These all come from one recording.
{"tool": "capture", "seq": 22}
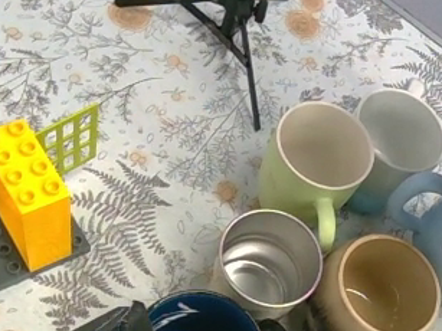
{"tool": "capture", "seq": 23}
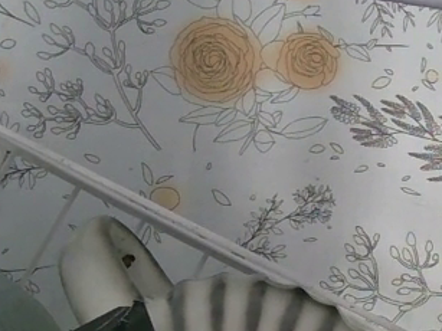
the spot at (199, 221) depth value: 10.8 inches
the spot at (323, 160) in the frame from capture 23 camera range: 10.8 inches
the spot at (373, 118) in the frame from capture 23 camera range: 10.8 inches
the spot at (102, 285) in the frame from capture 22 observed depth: 19.7 inches
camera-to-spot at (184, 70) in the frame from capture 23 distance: 11.3 inches
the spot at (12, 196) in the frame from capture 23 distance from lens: 11.2 inches
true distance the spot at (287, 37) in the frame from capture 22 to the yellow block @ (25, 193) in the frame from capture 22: 14.4 inches
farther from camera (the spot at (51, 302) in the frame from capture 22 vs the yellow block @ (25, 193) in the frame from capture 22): The spot at (51, 302) in the frame from capture 22
